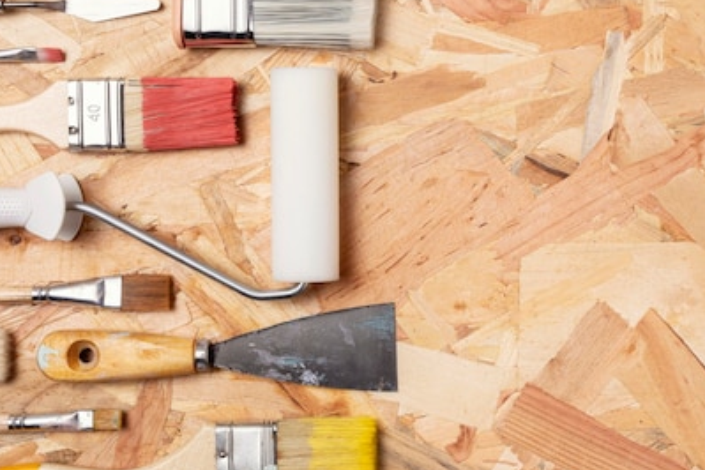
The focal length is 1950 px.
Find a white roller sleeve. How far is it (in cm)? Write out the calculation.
Pixel: (304, 174)
Edge pixels: (304, 68), (306, 281)
Apparent size = sqrt((306 - 304)^2 + (281 - 68)^2) = 213 px
Actual size ≈ 11.2 cm
Distance = focal length * actual size / apparent size = 1950 * 11.2 / 213 = 102.5 cm
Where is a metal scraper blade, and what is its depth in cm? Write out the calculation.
Pixel: (320, 350)
Edge pixels: (209, 356), (396, 347)
Apparent size = sqrt((396 - 209)^2 + (356 - 347)^2) = 187 px
Actual size ≈ 10.1 cm
Distance = focal length * actual size / apparent size = 1950 * 10.1 / 187 = 105.3 cm
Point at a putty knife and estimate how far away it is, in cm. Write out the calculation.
Pixel: (250, 352)
Edge pixels: (37, 359), (394, 348)
Apparent size = sqrt((394 - 37)^2 + (359 - 348)^2) = 357 px
Actual size ≈ 19.2 cm
Distance = focal length * actual size / apparent size = 1950 * 19.2 / 357 = 104.9 cm
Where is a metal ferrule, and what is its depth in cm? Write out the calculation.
Pixel: (83, 292)
Edge pixels: (32, 294), (122, 292)
Apparent size = sqrt((122 - 32)^2 + (294 - 292)^2) = 90 px
Actual size ≈ 4.8 cm
Distance = focal length * actual size / apparent size = 1950 * 4.8 / 90 = 104.0 cm
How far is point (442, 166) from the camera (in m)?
1.067
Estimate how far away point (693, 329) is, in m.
1.071
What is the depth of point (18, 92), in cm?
105.6
